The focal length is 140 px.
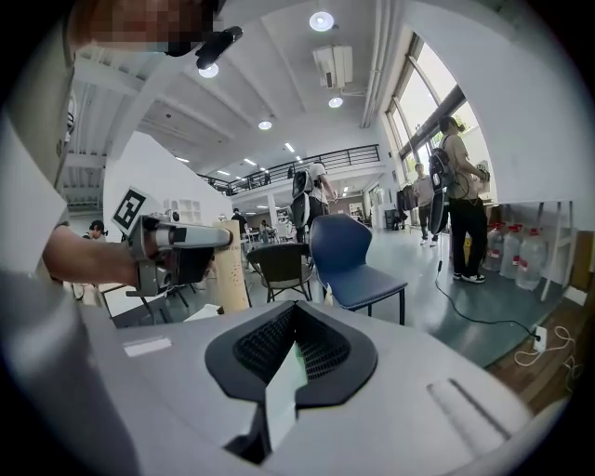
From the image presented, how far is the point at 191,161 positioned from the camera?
5.787 metres

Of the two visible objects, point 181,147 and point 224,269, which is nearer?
point 224,269

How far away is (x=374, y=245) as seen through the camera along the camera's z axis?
3040 millimetres

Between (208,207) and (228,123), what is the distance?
4.256 metres

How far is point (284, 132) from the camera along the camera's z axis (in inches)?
222.09

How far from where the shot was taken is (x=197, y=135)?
460.1 centimetres

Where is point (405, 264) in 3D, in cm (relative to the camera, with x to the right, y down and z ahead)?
(153.4, 43.7, 171.3)

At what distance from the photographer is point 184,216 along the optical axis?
9.917 feet

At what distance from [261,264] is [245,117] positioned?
278.02 inches

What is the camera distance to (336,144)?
524.7cm

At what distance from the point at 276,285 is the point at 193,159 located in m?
8.237

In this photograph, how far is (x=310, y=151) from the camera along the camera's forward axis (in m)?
5.595

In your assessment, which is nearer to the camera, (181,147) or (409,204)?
(409,204)

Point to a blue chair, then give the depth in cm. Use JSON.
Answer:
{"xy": [348, 256], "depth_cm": 91.7}

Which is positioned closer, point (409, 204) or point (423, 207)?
point (423, 207)

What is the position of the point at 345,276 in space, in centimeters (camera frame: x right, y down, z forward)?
(28.2, 25.6, 80.6)

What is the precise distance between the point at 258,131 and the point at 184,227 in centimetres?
771.6

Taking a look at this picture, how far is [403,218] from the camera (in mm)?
3828
